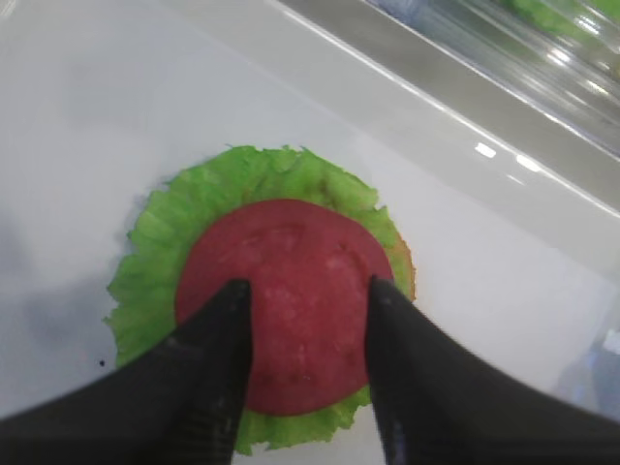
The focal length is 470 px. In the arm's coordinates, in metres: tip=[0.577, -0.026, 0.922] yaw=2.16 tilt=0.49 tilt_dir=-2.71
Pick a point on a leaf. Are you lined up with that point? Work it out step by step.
Leaf: at (154, 262)
Where the gripper would land: (300, 302)
Offset right in the picture ≈ -0.055 m
Offset up in the picture ≈ 0.014 m
Picture right, in the arm's axes = (cos(yaw), sin(yaw)) = (cos(2.16), sin(2.16)) = (-0.556, 0.831)
Picture up, in the arm's axes = (-sin(yaw), cos(yaw)) = (-0.831, -0.556)
Move = offset right · picture right + offset up · picture up = -0.055 · (-0.556, 0.831) + 0.014 · (-0.831, -0.556) = (0.019, -0.053) m
New position = tip + move = (0.577, -0.026) + (0.019, -0.053) = (0.596, -0.079) m
Length of the move = √(0.019² + (-0.053)²) = 0.056 m
Lined up (within 0.02 m)? 0.056 ≥ 0.02, so no
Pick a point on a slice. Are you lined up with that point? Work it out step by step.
Slice: at (292, 271)
Where the gripper would land: (300, 302)
Offset right in the picture ≈ -0.003 m
Offset up in the picture ≈ 0.010 m
Picture right, in the arm's axes = (cos(yaw), sin(yaw)) = (cos(2.16), sin(2.16)) = (-0.556, 0.831)
Picture up, in the arm's axes = (-sin(yaw), cos(yaw)) = (-0.831, -0.556)
Move = offset right · picture right + offset up · picture up = -0.003 · (-0.556, 0.831) + 0.010 · (-0.831, -0.556) = (-0.007, -0.008) m
New position = tip + move = (0.577, -0.026) + (-0.007, -0.008) = (0.570, -0.034) m
Length of the move = √((-0.007)² + (-0.008)²) = 0.011 m
Lined up (within 0.02 m)? 0.011 < 0.02, so yes
